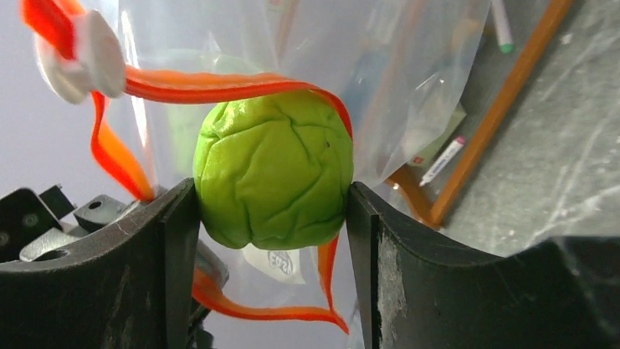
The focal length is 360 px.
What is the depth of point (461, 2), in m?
0.520
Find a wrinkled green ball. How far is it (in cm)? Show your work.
Position in the image: (274, 168)
Edge pixels: (195, 181), (352, 163)
Size in the image = √((352 - 195)² + (181 - 163)²) = 158 px
Physical size ≈ 5.7 cm
Depth = focal length · physical size / size in the image = 360 · 5.7 / 158 = 13.0 cm
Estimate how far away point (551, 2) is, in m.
0.393
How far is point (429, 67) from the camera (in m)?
0.566
